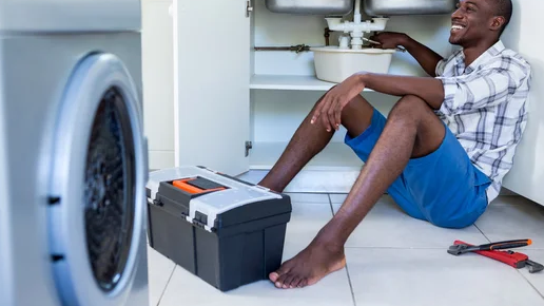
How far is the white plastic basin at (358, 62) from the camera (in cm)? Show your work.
Opposite edges: (313, 63), (389, 66)
Actual span ≈ 30.3 cm
Span in the image = √((389 − 313)² + (66 − 63)²) = 76 px
Focal length ≈ 610 px
Distance from the camera = focal length × actual span / span in the image = 610 × 30.3 / 76 = 243.2 cm
